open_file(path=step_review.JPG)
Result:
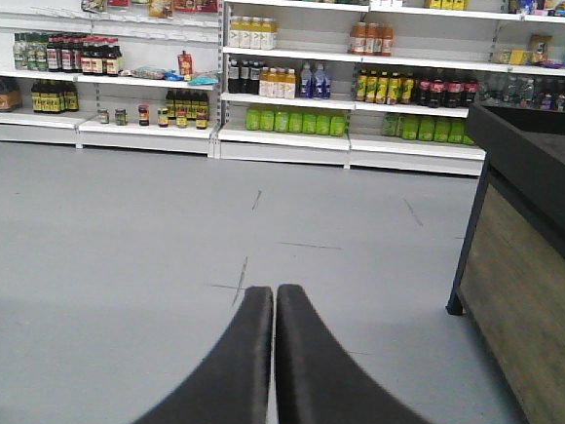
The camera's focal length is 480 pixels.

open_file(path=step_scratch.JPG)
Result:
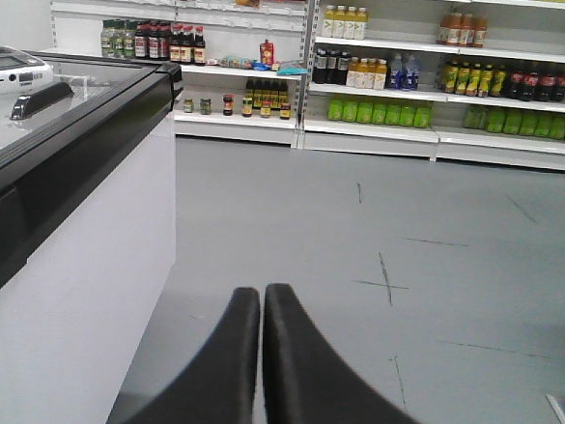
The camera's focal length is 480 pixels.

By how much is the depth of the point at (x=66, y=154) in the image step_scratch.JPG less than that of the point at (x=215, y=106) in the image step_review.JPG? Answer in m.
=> 3.04 m
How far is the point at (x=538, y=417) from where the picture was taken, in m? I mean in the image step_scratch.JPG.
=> approximately 1.34 m
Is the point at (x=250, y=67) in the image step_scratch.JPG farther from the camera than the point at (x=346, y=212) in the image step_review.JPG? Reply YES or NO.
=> YES
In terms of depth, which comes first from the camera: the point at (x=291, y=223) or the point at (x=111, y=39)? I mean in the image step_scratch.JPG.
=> the point at (x=291, y=223)
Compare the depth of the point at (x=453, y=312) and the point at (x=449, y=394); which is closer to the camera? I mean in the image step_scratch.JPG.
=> the point at (x=449, y=394)
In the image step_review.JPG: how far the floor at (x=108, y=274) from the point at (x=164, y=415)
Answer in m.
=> approximately 1.92 m
